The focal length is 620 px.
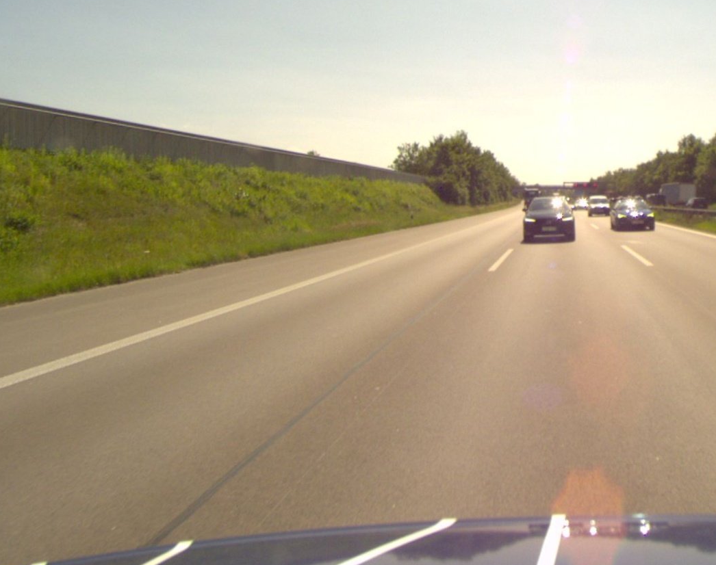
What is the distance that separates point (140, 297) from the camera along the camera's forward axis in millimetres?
14506

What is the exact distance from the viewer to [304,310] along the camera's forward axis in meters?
11.0

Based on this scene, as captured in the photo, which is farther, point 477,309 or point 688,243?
point 688,243

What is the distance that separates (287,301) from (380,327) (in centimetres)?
341

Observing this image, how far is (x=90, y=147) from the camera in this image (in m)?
29.1

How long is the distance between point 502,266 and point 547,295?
4.95m

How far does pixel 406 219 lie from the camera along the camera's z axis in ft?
150

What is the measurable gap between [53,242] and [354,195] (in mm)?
31327

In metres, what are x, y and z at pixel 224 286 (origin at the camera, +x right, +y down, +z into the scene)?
(-2.62, 0.00, 15.50)

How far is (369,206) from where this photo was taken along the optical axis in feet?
162

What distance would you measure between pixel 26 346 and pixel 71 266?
1062 centimetres

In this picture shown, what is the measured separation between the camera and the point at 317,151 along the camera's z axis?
5170cm

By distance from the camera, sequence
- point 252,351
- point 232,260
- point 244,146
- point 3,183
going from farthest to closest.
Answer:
point 244,146 > point 3,183 > point 232,260 > point 252,351

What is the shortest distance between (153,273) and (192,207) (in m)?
12.8

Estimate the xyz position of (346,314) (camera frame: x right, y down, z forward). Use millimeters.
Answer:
(-50, 470, 10325)

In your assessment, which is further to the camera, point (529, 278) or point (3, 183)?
point (3, 183)

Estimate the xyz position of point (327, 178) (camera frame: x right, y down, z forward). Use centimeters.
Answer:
(-185, -822, 5158)

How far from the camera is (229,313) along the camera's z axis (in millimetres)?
11355

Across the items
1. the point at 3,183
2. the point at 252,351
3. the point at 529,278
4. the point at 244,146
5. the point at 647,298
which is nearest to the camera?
the point at 252,351

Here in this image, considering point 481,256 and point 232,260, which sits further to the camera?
point 232,260

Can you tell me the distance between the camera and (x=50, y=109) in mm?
27158

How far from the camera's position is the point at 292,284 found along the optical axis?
14.7 metres

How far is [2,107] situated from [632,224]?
24814mm
